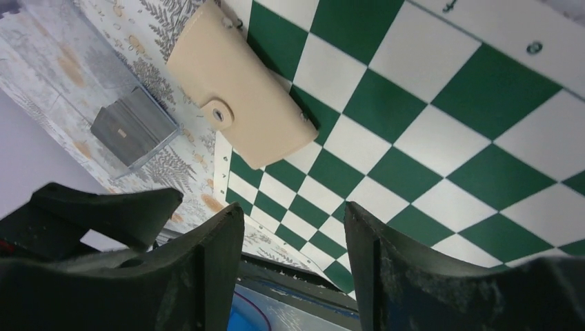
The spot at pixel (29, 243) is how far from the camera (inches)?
8.7 inches

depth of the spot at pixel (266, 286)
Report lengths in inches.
21.3 inches

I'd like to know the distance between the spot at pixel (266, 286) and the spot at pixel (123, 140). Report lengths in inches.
14.4 inches

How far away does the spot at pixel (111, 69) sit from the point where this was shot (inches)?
11.9 inches

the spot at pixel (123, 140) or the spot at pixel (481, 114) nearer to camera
The spot at pixel (481, 114)

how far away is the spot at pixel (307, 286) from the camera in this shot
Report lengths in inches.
17.4 inches

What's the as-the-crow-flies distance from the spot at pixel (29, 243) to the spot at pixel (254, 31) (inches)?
8.9 inches

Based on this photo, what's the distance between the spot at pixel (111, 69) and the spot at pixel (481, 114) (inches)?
12.9 inches

